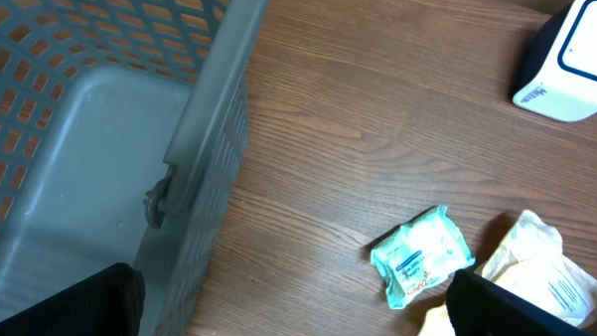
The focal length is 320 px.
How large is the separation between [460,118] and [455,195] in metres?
0.101

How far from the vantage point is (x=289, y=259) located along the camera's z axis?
1.275 feet

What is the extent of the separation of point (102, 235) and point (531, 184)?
52.8 cm

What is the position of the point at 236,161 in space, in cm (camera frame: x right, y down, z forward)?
(-7.1, -0.7, 37.0)

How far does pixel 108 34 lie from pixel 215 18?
0.145 m

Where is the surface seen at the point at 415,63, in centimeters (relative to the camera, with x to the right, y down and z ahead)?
(15.8, -14.1, 43.7)

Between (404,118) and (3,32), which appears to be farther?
(404,118)

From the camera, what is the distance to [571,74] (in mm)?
365

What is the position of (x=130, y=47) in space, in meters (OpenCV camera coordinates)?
(-0.182, -0.131, 0.345)

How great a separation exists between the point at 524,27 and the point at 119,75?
545mm

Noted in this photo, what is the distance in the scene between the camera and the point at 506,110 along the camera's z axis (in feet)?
1.399

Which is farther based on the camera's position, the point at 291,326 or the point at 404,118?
the point at 404,118

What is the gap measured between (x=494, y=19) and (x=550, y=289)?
1.159 feet

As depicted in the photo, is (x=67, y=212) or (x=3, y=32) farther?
(x=67, y=212)

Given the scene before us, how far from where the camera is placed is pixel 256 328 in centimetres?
37.4

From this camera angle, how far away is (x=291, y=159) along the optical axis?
41.0 cm

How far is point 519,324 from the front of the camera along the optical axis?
0.067 meters

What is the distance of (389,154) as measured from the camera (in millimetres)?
414

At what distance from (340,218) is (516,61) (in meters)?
0.321

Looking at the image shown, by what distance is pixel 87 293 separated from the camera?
0.073 meters

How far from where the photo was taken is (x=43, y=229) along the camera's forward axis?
367mm
